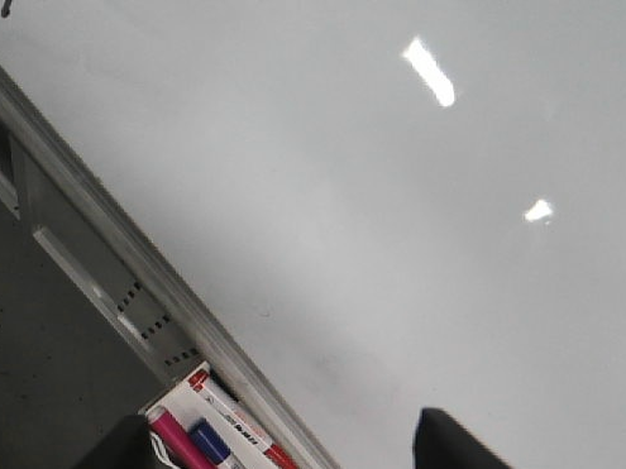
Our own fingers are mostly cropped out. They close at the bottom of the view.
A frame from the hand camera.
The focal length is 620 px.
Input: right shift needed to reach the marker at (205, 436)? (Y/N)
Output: N.
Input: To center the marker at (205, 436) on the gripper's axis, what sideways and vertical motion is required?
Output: Left 2.4 in, down 7.6 in.
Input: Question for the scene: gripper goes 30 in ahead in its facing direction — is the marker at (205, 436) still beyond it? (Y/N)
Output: N.
